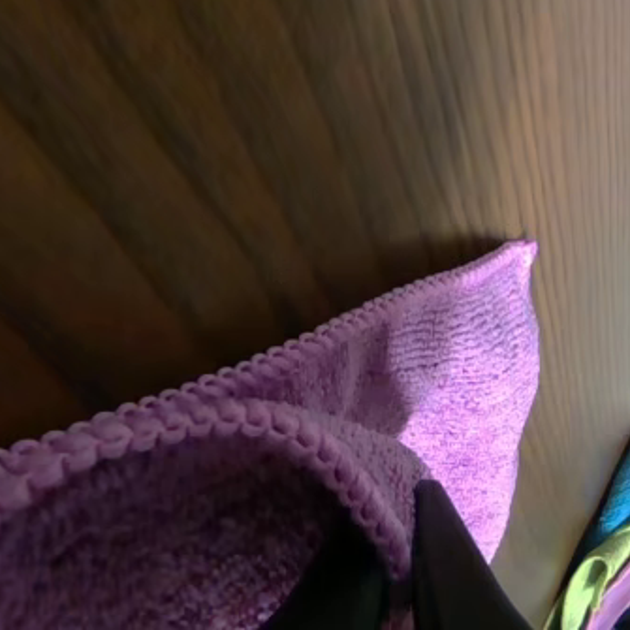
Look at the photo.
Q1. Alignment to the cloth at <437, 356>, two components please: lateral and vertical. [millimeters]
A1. 10 mm to the right and 2 mm up.

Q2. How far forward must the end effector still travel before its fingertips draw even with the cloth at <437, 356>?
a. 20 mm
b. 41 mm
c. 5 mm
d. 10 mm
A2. b

